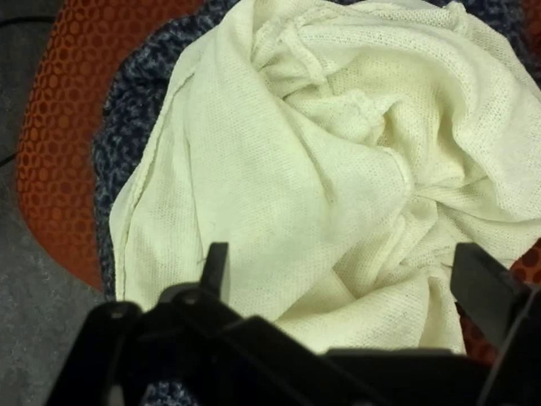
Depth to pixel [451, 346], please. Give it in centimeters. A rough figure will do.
It's roughly 24 centimeters from the lens.

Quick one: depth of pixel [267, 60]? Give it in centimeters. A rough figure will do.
Somewhere near 23 centimeters.

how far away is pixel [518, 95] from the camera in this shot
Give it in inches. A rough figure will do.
I'd estimate 10 inches.

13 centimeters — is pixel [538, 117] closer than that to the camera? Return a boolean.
False

